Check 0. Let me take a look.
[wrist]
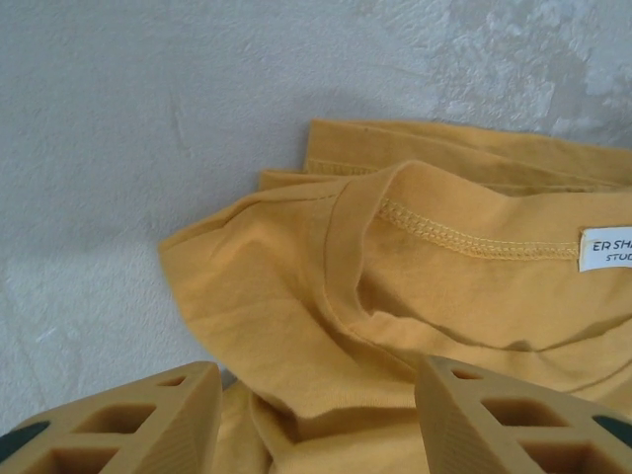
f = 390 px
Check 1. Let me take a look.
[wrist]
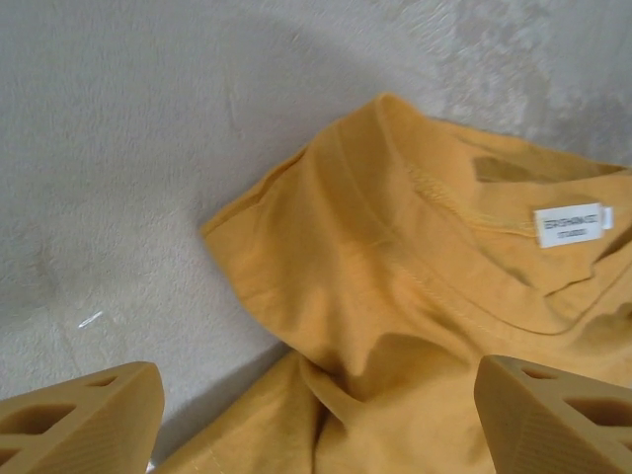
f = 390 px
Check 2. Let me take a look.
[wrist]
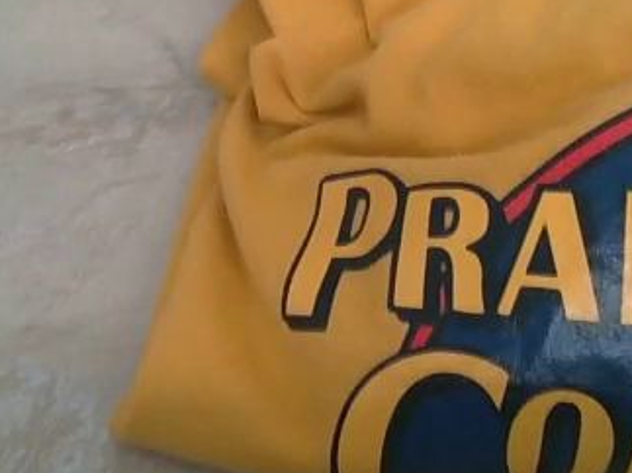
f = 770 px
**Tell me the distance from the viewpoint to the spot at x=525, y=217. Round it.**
0.13 m

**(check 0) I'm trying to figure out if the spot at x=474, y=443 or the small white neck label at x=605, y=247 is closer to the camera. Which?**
the spot at x=474, y=443

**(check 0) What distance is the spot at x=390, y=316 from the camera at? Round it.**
0.13 m

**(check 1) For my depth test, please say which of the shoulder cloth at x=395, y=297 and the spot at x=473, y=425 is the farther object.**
the spot at x=473, y=425

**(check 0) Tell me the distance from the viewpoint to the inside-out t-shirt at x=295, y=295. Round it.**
0.13 m

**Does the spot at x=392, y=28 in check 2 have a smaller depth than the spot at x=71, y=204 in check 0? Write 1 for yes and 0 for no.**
0

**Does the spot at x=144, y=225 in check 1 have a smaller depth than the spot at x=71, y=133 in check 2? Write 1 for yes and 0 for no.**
1

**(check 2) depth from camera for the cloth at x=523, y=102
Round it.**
0.15 m

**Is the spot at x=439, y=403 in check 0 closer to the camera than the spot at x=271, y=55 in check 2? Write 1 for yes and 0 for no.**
1

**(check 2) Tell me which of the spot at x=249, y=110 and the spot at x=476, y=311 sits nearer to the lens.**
the spot at x=476, y=311

